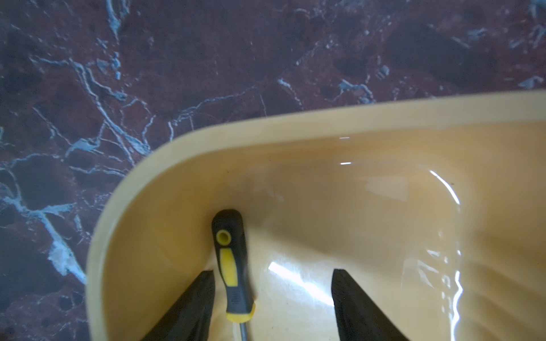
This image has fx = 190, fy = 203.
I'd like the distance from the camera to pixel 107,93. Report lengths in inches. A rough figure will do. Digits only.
5

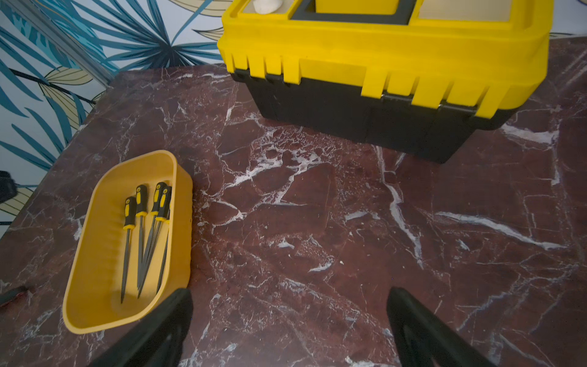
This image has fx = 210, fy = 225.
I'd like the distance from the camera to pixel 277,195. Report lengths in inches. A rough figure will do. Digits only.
14

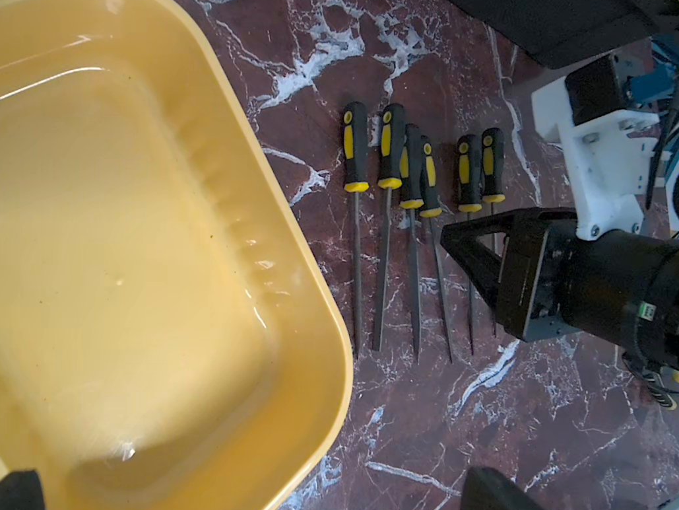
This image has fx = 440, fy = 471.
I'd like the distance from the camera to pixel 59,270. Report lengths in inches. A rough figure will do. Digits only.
8

